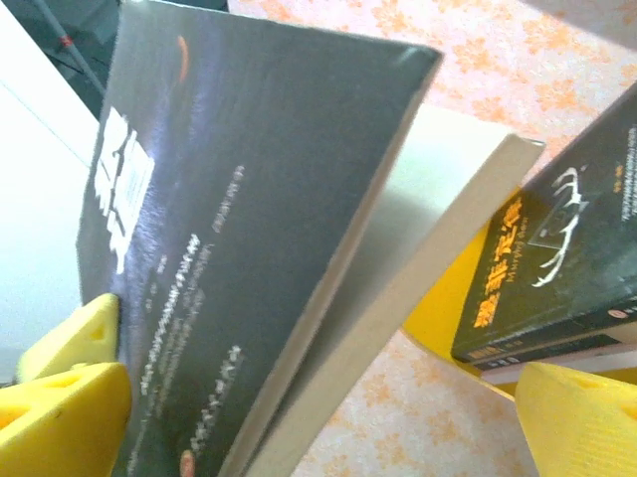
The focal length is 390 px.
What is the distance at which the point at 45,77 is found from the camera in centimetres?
162.7

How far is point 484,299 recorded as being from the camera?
0.304 m

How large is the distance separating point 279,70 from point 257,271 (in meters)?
0.036

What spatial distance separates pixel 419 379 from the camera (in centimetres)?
66.7

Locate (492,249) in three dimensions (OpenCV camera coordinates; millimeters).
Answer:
(147, 13, 336)

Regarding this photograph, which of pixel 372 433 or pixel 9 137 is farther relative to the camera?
pixel 9 137

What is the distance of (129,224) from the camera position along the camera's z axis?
0.138 meters

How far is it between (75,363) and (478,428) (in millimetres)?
687

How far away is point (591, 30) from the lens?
1.390 ft

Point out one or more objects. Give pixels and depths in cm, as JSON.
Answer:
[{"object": "yellow side panel", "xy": [448, 308], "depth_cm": 33.4}]

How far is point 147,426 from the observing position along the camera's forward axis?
94mm

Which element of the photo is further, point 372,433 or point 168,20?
point 372,433

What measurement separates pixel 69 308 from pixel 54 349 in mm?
2491

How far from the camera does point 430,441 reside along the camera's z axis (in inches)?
25.00

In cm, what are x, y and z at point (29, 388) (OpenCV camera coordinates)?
(-5.8, 3.0, 7.6)

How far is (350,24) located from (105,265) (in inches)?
21.18

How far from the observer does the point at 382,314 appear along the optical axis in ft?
0.200

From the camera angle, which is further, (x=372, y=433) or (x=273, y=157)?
(x=372, y=433)
